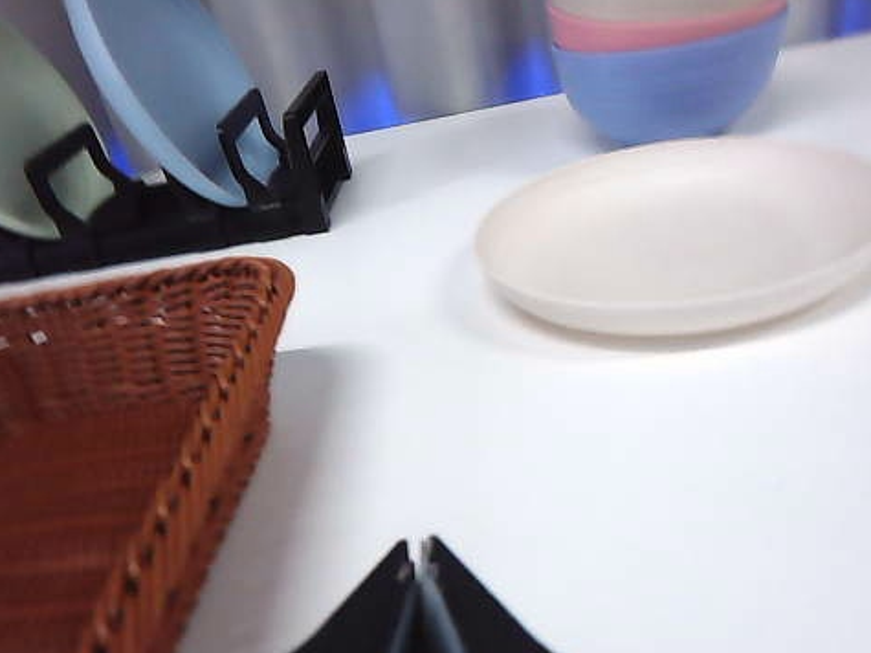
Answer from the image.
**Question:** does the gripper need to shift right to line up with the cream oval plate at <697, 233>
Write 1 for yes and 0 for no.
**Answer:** 1

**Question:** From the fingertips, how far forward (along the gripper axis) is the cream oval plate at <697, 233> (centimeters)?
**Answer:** That'd be 33.8 cm.

